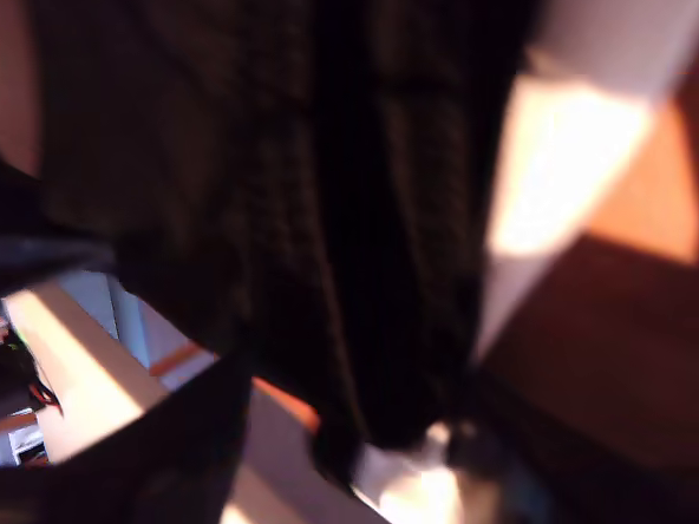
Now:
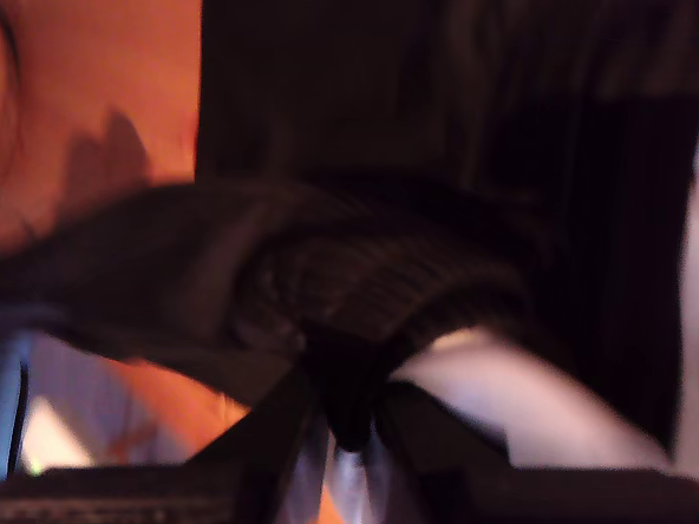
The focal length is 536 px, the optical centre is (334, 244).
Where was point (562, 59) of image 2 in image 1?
out of view
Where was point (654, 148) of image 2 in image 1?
out of view
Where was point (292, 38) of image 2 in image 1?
out of view
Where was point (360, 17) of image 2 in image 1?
out of view
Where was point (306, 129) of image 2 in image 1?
out of view
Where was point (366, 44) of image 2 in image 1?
out of view
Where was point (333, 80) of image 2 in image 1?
out of view
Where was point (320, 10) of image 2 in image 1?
out of view
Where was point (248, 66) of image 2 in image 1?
out of view
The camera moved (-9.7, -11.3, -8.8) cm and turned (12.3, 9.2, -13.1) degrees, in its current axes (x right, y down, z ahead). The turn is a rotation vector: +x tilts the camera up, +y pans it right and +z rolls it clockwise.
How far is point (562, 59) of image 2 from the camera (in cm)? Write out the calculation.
Match in image 1: out of view, so can't triangulate
Depth by eye ≈ 21.1 cm
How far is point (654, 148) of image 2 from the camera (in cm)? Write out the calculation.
Match in image 1: out of view, so can't triangulate
Depth by eye ≈ 19.0 cm
